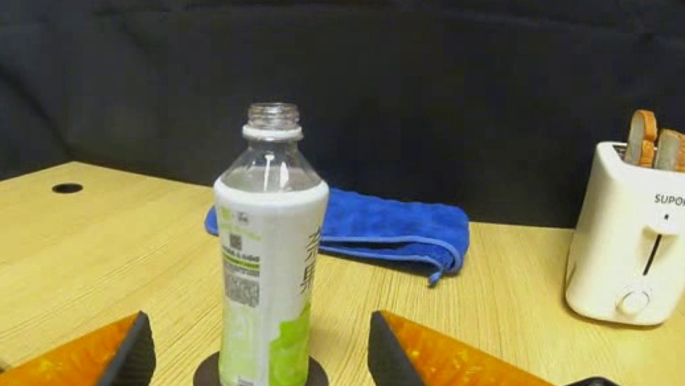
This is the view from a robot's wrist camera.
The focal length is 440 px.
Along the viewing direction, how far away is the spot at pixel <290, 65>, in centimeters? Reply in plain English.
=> The spot at pixel <290, 65> has a depth from the camera of 46.8 centimeters.
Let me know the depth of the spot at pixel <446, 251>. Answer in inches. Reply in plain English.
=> In camera coordinates, the spot at pixel <446, 251> has a depth of 15.4 inches.
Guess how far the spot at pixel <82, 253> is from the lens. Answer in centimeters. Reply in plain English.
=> Relative to the camera, the spot at pixel <82, 253> sits at a depth of 36.9 centimeters.
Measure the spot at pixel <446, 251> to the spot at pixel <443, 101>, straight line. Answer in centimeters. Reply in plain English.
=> The spot at pixel <446, 251> and the spot at pixel <443, 101> sit about 18.2 centimeters from each other.
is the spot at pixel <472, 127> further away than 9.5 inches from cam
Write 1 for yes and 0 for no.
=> 1
